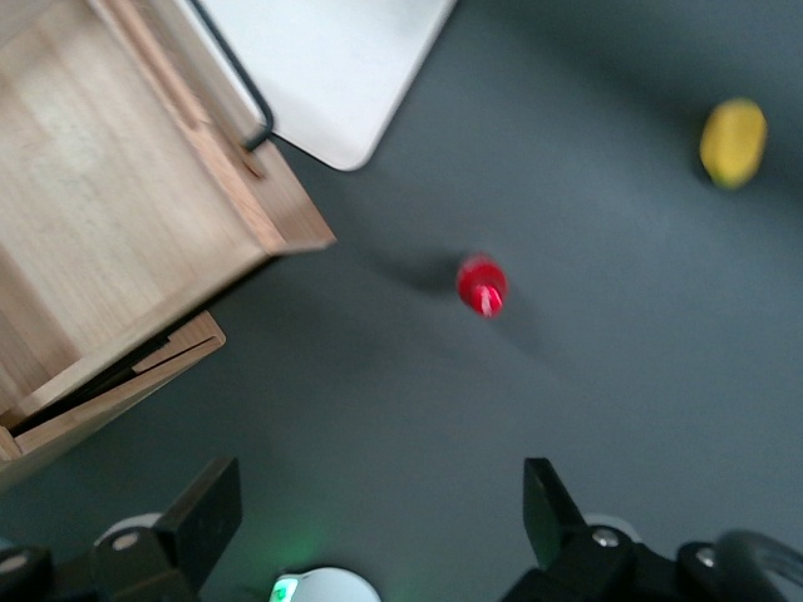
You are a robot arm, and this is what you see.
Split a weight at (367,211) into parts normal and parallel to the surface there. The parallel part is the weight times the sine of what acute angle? 0°
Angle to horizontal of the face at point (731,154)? 2°
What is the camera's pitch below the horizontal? 77°
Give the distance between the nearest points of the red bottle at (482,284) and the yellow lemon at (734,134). 25 cm
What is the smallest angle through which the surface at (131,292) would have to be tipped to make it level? 5°
